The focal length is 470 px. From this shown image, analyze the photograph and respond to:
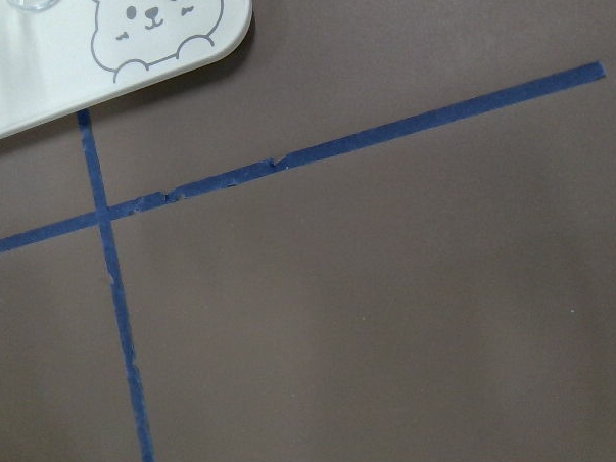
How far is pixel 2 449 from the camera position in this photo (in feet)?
1.154

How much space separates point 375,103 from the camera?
287 mm

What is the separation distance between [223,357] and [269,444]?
0.061 m

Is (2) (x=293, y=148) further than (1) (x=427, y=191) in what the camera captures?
Yes

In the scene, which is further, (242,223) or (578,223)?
(242,223)

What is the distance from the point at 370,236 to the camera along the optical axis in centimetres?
28.6

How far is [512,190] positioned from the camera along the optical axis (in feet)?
0.873

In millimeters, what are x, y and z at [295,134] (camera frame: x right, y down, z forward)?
(-8, -61, 300)

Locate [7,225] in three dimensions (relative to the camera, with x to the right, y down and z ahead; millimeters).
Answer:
(-224, -4, 356)

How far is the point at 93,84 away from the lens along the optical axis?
1.101ft

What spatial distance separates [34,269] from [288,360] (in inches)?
7.95

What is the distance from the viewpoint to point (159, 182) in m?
0.323

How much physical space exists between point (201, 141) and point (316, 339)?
15.0 centimetres

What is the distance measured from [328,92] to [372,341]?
6.14 inches

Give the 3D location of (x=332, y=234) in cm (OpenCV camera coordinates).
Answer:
(1.5, 0.2, 29.2)

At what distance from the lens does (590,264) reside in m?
0.255

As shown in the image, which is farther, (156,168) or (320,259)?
(156,168)

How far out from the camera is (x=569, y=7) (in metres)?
0.260

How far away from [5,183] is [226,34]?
20.2 centimetres

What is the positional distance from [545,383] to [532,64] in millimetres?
179

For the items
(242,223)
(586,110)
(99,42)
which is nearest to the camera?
(586,110)

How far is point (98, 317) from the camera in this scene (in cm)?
33.3

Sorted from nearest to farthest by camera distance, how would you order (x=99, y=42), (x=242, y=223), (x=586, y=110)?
1. (x=586, y=110)
2. (x=242, y=223)
3. (x=99, y=42)
